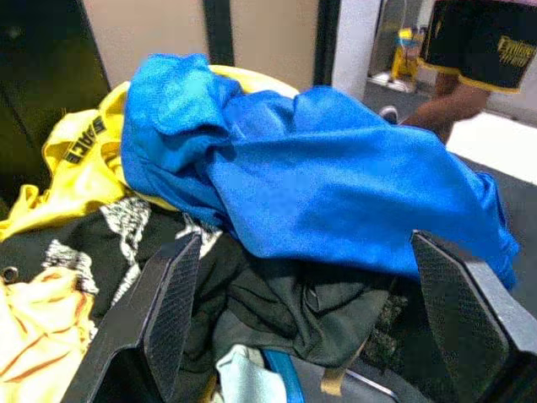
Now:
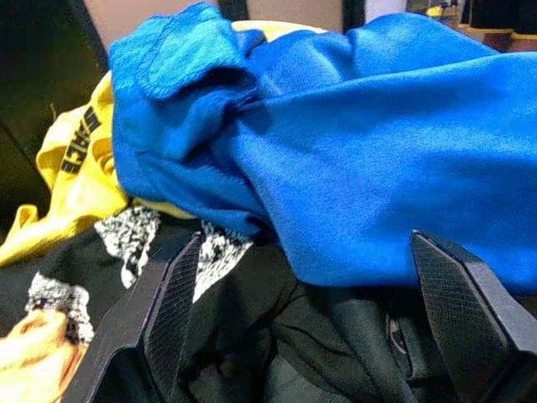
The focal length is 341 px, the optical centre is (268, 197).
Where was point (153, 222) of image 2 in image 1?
[146, 211]
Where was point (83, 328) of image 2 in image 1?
[87, 282]
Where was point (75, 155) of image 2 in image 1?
[80, 149]
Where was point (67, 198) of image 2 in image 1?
[75, 184]
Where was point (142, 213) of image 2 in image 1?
[137, 202]
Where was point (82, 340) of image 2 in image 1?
[86, 290]
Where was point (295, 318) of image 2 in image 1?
[244, 281]
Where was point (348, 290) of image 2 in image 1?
[273, 262]
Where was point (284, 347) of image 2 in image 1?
[233, 302]
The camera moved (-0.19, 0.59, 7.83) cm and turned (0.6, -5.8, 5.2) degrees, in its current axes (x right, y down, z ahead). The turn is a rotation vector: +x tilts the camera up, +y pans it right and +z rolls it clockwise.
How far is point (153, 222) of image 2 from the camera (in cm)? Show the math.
In image 1: (146, 211)
Lens distortion: small
Without the rotation = (146, 211) rotated by (-0.6, 5.8, -5.2) degrees = (185, 223)
Shift in x = 185 - 153 = 32 px
Pixels from centre = 185 - 268 = -83 px
Depth = (focal length · move right - pixels from centre · move ahead) / shift = (341 · (-0.19) - (-83) · 7.83) / 32 = (-64.79 - (-649.89)) / 32 = 585.1 / 32 = 18.3 cm
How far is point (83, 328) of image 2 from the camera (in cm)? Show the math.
In image 1: (87, 282)
Lens distortion: small
Without the rotation = (87, 282) rotated by (-0.6, 5.8, -5.2) degrees = (137, 296)
Shift in x = 137 - 83 = 54 px
Pixels from centre = 137 - 268 = -131 px
Depth = (focal length · move right - pixels from centre · move ahead) / shift = (341 · (-0.19) - (-131) · 7.83) / 54 = (-64.79 - (-1025.73)) / 54 = 960.94 / 54 = 17.8 cm
